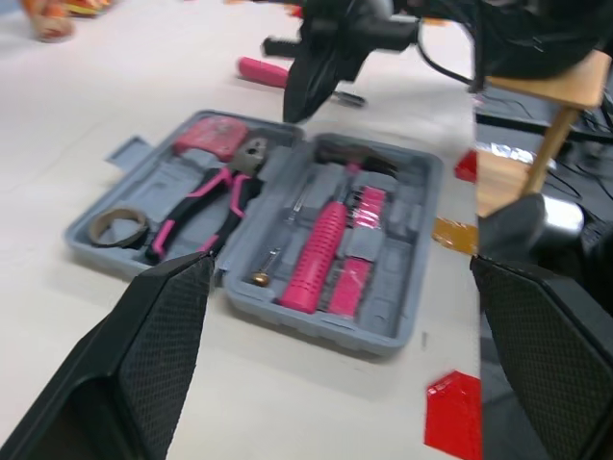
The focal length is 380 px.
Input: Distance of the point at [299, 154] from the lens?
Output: 0.345 metres
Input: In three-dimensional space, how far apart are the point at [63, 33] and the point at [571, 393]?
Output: 0.761 metres
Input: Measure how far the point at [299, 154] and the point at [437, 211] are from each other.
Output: 0.131 metres
